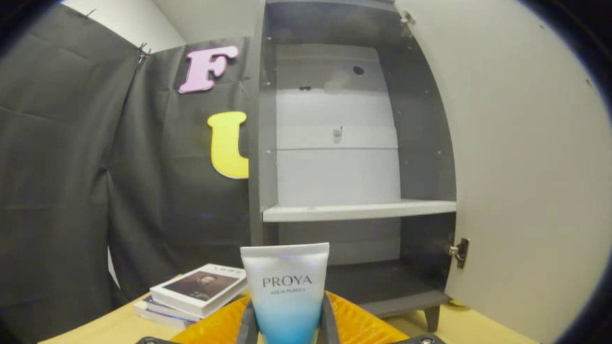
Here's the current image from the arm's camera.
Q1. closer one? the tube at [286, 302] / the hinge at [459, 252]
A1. tube

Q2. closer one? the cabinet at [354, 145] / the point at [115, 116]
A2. cabinet at [354, 145]

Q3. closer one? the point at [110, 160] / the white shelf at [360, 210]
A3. white shelf at [360, 210]

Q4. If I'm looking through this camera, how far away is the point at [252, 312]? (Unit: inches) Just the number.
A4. 4.2

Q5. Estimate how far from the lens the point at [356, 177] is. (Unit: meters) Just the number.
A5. 0.641

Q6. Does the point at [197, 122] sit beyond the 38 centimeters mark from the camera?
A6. Yes

